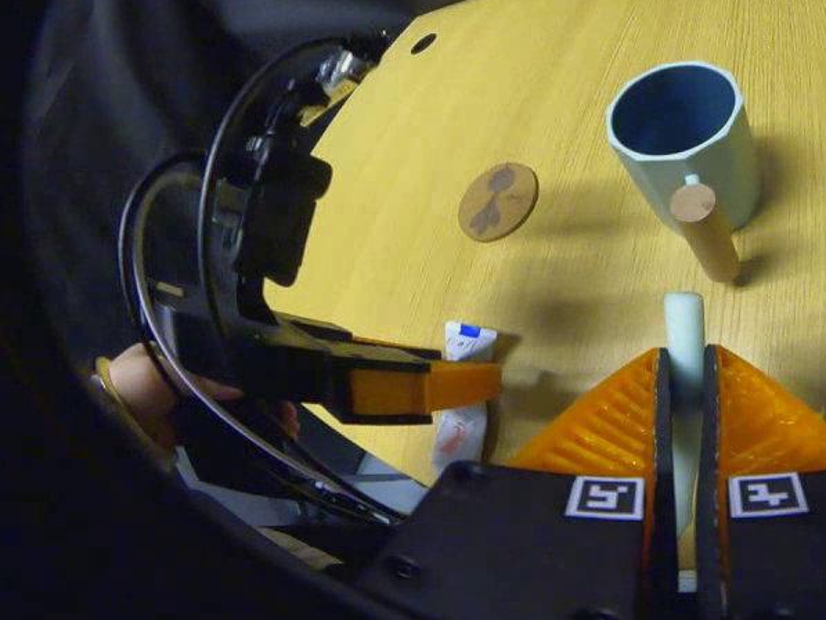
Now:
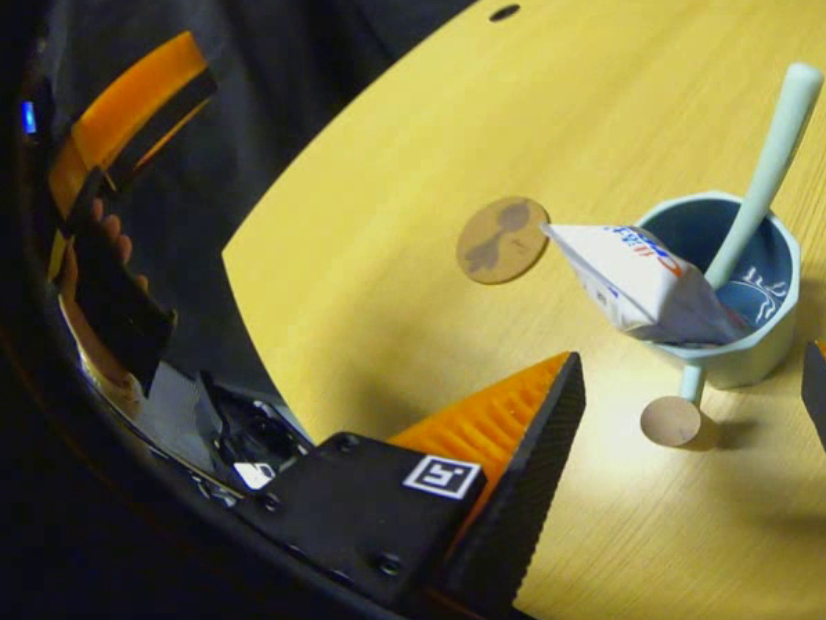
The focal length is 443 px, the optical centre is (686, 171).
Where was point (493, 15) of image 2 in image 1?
[413, 48]
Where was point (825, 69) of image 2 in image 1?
[717, 3]
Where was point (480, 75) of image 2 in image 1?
[425, 92]
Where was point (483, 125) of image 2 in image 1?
[445, 125]
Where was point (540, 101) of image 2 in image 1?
[488, 93]
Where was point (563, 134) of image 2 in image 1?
[520, 108]
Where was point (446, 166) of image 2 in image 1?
[425, 166]
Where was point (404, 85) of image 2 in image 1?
[355, 124]
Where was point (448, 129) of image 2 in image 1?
[414, 140]
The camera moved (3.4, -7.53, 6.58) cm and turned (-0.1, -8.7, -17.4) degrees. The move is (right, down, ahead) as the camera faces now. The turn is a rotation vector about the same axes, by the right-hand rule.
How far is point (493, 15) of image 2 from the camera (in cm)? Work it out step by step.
In image 1: (413, 48)
Lens distortion: too large to triangulate
Depth ≈ 63.3 cm
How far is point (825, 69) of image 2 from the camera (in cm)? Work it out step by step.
In image 1: (717, 3)
Lens distortion: too large to triangulate
Depth ≈ 37.5 cm
